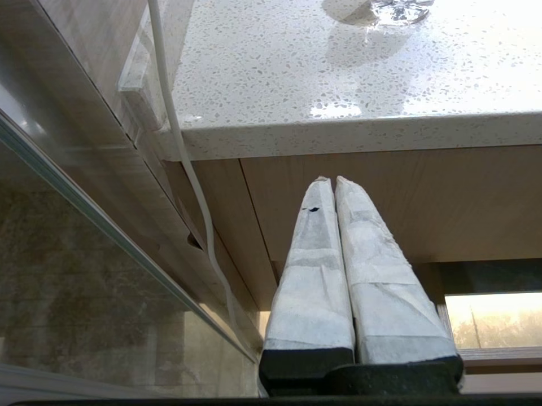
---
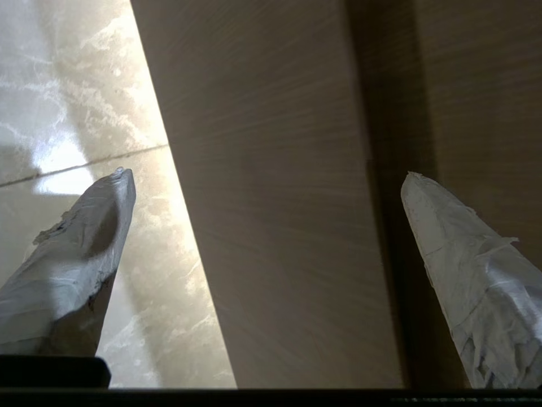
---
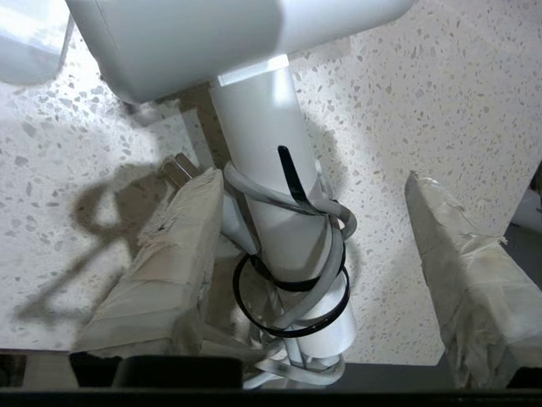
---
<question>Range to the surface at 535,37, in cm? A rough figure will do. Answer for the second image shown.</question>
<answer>10 cm</answer>
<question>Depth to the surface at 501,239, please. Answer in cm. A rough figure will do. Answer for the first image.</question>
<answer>52 cm</answer>
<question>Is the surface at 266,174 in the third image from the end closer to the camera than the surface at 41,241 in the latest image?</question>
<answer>no</answer>
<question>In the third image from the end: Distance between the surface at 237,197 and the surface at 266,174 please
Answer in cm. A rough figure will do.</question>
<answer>6 cm</answer>
